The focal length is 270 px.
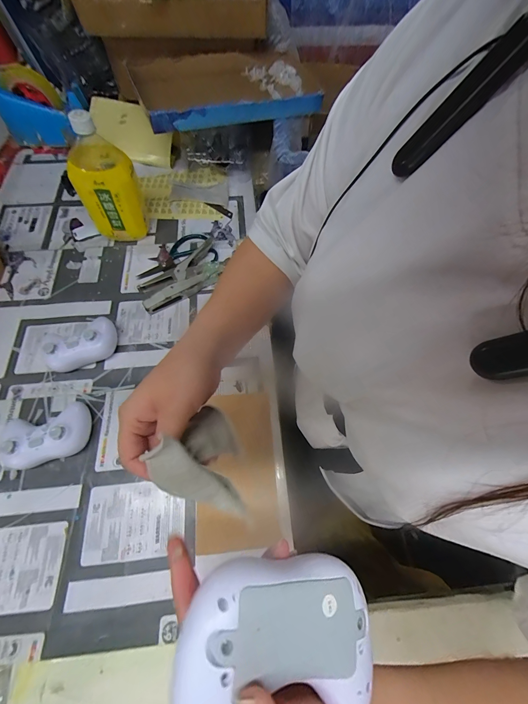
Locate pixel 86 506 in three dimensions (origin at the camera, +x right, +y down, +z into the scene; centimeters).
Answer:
(-24.4, 21.2, 37.2)

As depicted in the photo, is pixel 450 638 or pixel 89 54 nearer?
pixel 450 638

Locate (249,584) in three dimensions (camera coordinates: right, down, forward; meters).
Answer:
(-0.007, 0.119, 0.137)

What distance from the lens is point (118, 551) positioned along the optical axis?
347 mm

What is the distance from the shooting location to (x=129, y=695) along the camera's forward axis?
296mm

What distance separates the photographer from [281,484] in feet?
1.265

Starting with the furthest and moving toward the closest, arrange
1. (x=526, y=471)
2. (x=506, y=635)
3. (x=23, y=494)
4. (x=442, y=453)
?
(x=23, y=494) → (x=506, y=635) → (x=442, y=453) → (x=526, y=471)

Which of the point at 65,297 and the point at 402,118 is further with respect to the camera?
the point at 65,297

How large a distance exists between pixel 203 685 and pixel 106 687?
32.3 cm

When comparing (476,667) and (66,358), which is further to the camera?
(66,358)

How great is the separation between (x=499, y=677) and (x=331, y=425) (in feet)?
0.648

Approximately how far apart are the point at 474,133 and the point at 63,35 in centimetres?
90.0

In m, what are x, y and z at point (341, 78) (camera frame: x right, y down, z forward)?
(0.301, -1.067, 1.053)

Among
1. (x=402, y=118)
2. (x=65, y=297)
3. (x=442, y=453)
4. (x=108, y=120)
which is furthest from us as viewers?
(x=108, y=120)

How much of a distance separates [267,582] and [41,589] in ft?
1.248

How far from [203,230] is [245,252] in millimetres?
337

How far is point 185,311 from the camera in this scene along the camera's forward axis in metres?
0.500

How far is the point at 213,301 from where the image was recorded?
0.828ft

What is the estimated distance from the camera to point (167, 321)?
0.492 meters

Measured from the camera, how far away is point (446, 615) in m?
0.322

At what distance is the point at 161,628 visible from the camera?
0.317 metres

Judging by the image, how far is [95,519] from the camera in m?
0.364

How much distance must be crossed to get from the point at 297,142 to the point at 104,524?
2.552 feet
